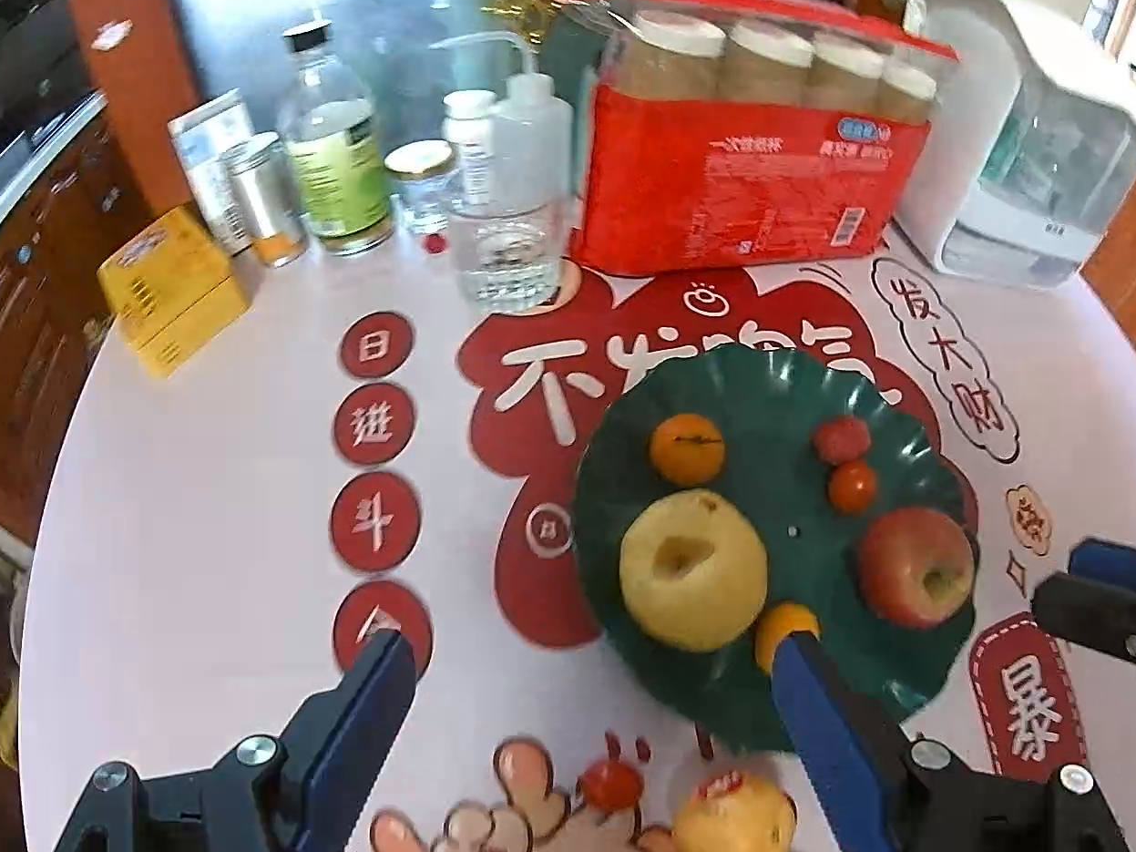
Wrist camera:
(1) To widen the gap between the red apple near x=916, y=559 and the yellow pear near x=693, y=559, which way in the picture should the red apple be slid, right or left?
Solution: right
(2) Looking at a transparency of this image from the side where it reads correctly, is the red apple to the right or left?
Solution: right
